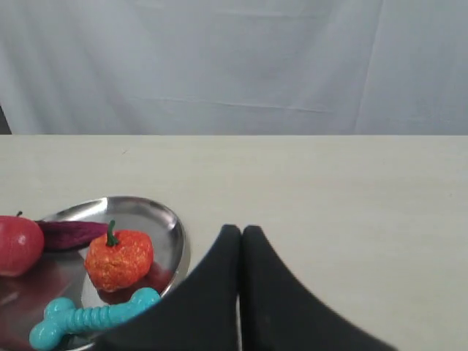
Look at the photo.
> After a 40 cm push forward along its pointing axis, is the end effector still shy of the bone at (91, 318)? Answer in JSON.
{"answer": false}
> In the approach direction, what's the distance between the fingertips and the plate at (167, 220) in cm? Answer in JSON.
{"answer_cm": 36.6}
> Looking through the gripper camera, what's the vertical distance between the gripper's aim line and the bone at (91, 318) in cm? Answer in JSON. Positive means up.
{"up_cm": -21.0}
